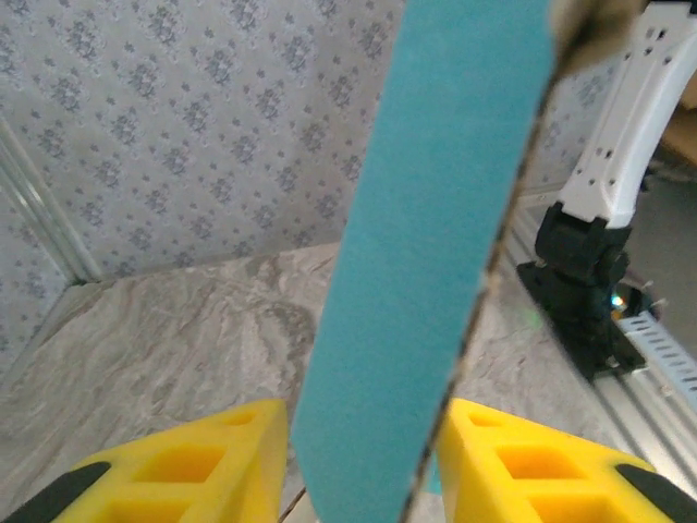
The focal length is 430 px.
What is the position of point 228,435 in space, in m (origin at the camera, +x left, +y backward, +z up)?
(0.021, -0.072, -0.029)

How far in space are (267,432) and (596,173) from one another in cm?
44.5

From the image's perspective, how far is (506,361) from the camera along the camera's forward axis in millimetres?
496

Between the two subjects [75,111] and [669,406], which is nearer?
[669,406]

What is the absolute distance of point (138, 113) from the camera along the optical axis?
2.158 feet

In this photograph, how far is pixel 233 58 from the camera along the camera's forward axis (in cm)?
62.5

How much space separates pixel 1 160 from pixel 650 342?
36.92 inches

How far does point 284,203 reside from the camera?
2.525ft

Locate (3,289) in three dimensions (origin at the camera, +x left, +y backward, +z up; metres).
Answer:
(0.527, -0.636, -0.041)

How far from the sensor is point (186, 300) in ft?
2.200

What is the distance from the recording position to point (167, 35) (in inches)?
23.61

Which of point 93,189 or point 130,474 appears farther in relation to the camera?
point 93,189

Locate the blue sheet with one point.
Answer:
(435, 218)

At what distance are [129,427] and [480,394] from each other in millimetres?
404

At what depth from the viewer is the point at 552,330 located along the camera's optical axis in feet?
1.715

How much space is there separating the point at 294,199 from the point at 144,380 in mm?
382

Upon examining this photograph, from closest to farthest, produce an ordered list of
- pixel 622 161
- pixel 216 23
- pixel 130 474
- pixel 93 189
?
pixel 130 474 < pixel 622 161 < pixel 216 23 < pixel 93 189

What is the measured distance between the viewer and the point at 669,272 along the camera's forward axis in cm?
57.7
